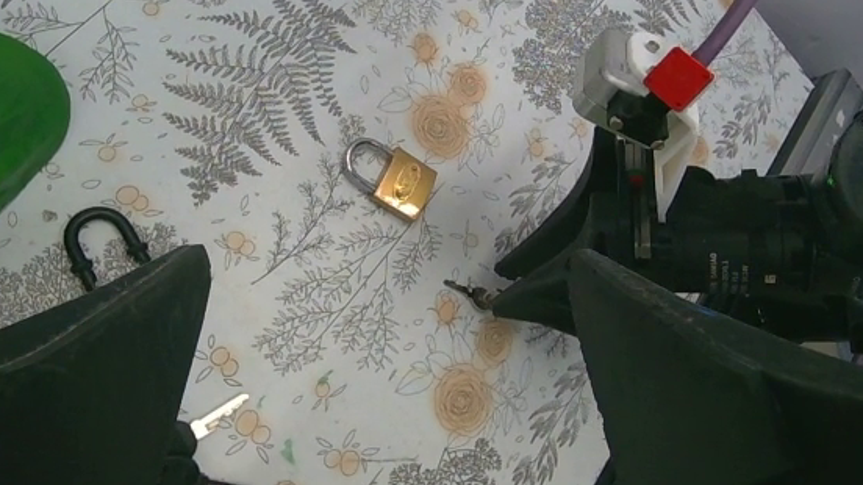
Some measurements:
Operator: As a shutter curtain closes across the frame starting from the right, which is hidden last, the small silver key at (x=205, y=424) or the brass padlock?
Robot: The small silver key
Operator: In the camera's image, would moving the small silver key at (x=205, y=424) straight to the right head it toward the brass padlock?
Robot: Yes
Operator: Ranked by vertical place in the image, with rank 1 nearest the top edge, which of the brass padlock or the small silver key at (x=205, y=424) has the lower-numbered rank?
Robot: The brass padlock
